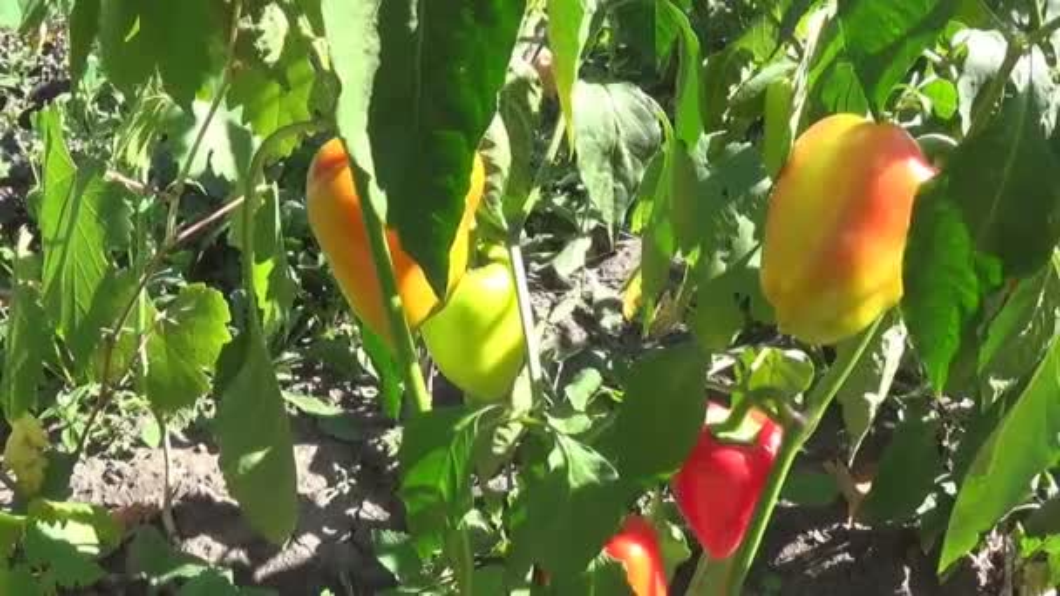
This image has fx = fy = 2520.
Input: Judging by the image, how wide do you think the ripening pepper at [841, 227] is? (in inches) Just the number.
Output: 2.4
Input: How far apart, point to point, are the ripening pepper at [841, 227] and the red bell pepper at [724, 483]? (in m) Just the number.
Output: 0.184
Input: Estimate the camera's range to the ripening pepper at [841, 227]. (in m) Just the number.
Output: 1.111
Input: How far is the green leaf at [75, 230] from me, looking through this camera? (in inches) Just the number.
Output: 50.1
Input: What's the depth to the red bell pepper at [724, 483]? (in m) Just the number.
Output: 1.242
